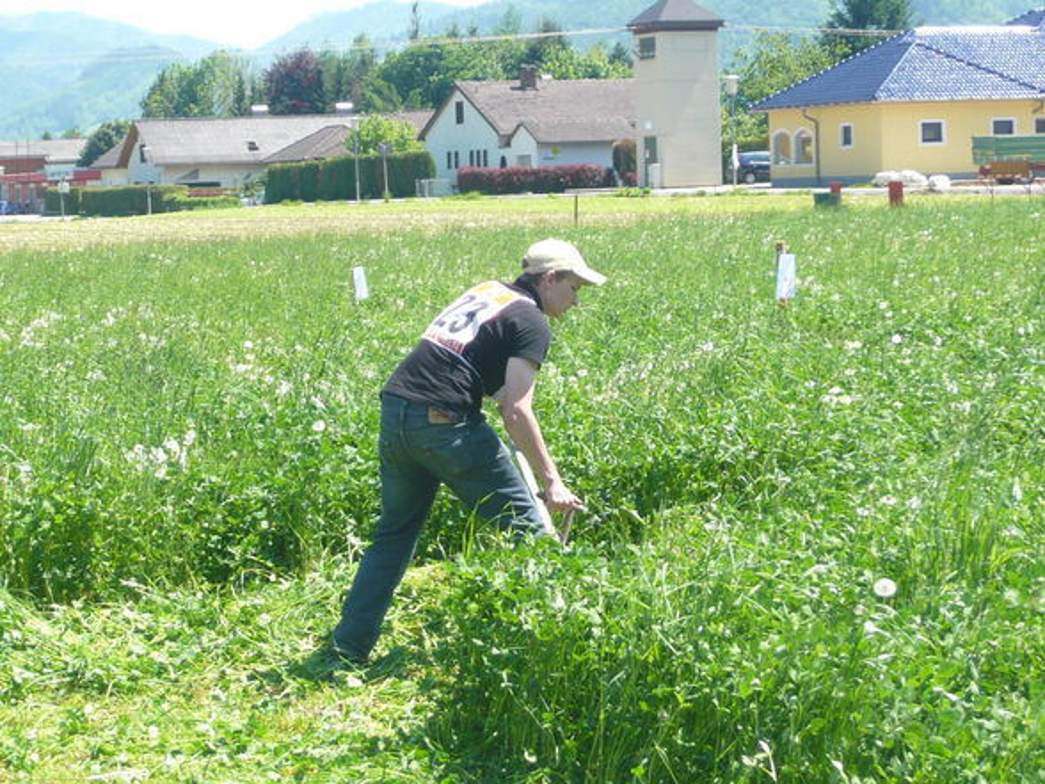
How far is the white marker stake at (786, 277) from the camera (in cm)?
1306.2
